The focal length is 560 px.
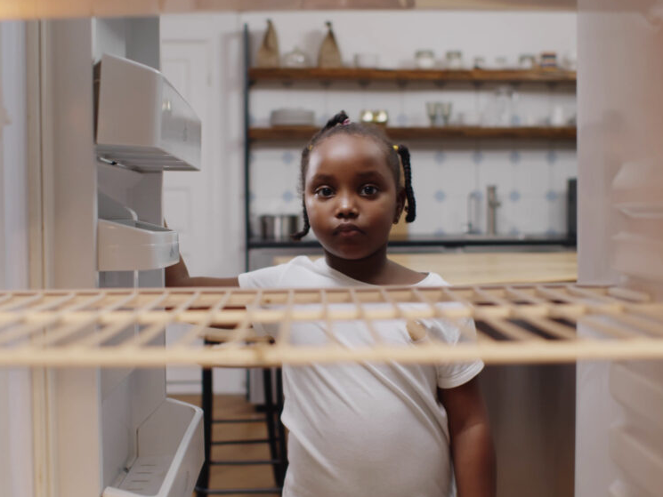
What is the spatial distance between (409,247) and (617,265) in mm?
2299

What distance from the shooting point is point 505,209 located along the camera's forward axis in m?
3.44

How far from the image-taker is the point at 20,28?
0.65 meters

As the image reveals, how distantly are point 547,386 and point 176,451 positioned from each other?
0.65 m

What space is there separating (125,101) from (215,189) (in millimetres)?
2527

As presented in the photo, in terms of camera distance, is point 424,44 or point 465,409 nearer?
point 465,409

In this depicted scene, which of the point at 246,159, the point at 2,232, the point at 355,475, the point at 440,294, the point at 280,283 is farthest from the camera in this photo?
the point at 246,159

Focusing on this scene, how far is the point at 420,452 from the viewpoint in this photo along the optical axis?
863 mm

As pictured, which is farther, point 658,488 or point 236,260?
point 236,260

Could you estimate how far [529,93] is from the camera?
342 centimetres

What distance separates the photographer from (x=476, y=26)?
11.1ft

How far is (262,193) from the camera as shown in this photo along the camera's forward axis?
3.27m

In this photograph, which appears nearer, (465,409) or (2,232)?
(2,232)

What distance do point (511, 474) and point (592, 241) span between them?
551 mm

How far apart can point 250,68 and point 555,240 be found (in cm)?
189

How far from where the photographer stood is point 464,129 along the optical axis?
3150 millimetres

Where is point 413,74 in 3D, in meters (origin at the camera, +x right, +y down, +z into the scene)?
(0.45, -0.96, 3.12)

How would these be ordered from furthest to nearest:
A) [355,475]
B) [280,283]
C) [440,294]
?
[280,283] → [355,475] → [440,294]

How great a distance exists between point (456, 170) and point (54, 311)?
3.13 m

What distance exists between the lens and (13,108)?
64 centimetres

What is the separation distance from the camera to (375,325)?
92 cm

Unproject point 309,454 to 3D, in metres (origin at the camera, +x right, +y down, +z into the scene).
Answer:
(-0.04, 0.32, 0.88)

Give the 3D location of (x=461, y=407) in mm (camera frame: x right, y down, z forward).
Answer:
(203, 250, 892)
